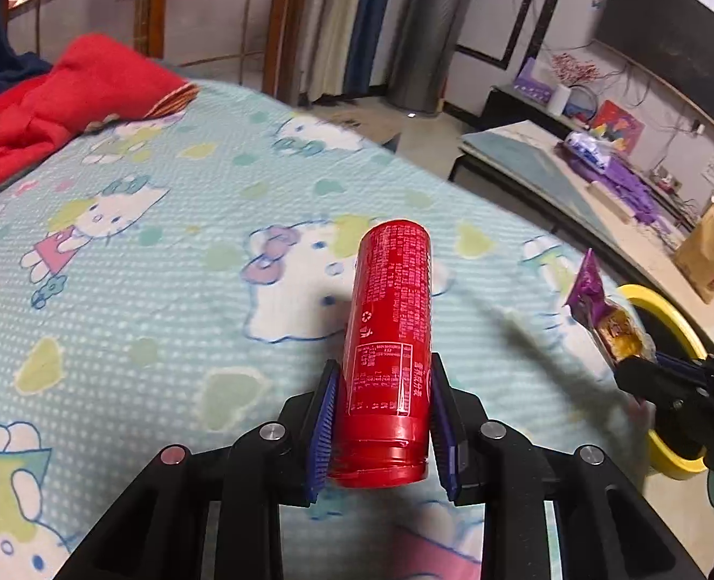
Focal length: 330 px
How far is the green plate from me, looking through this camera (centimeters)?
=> I can't see the green plate here.
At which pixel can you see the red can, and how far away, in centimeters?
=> (387, 347), 10.0 cm
